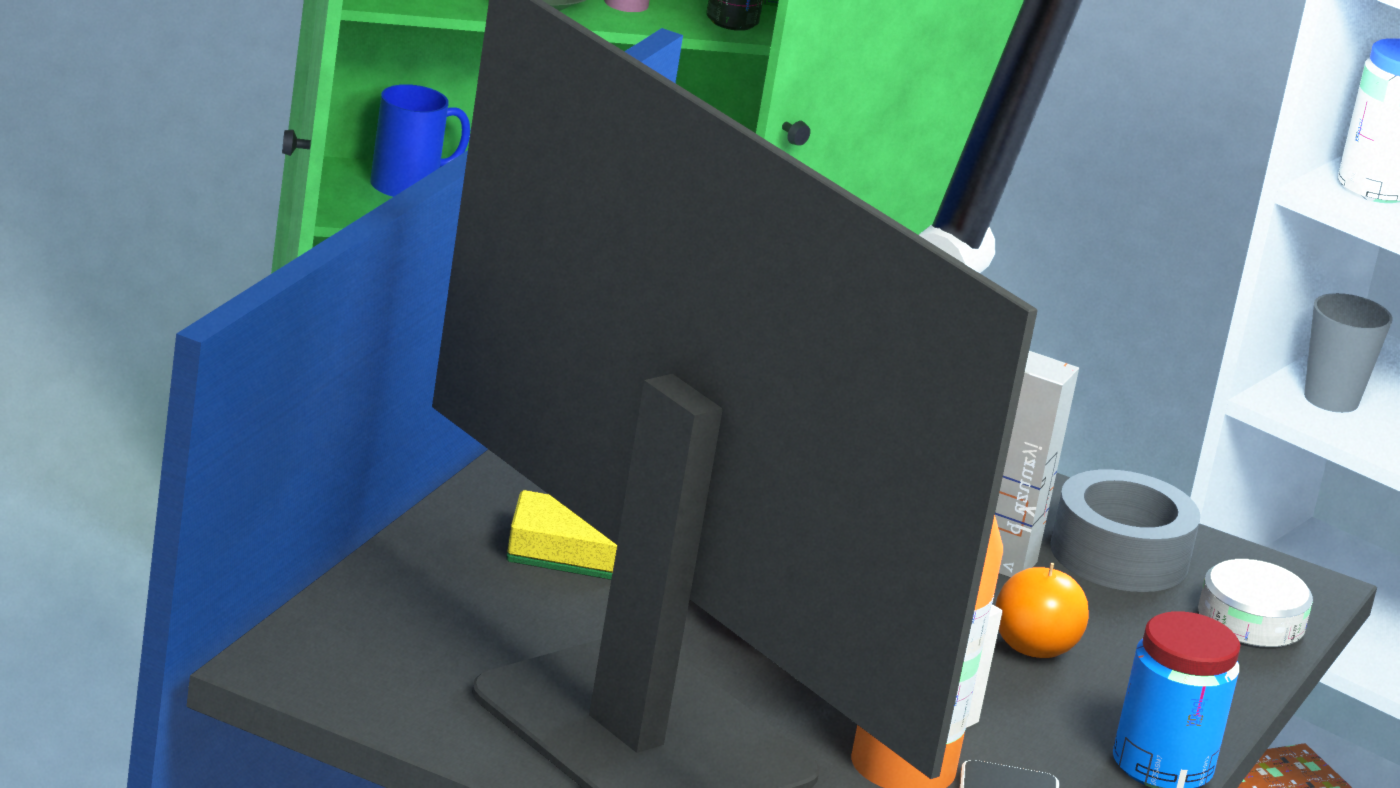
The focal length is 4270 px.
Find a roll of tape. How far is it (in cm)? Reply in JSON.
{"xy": [1125, 530], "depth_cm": 333.2}
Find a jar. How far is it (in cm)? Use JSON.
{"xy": [1177, 701], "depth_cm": 304.5}
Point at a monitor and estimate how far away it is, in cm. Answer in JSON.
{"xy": [719, 413], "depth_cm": 289.6}
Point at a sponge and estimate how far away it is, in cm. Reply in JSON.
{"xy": [557, 539], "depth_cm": 322.3}
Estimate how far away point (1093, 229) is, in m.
5.89
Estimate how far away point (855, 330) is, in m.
2.78
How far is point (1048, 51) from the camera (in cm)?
326.8
